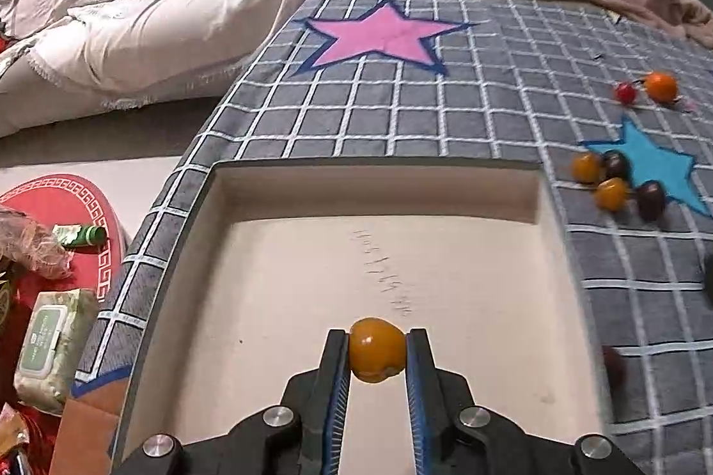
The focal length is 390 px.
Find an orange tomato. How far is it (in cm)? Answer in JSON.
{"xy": [375, 350], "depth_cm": 11.1}
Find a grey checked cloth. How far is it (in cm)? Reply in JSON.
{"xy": [502, 72], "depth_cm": 35.3}
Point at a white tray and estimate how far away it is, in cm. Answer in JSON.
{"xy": [374, 194], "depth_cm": 24.3}
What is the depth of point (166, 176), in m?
1.11
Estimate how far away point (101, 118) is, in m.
1.31
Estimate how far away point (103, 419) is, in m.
0.16
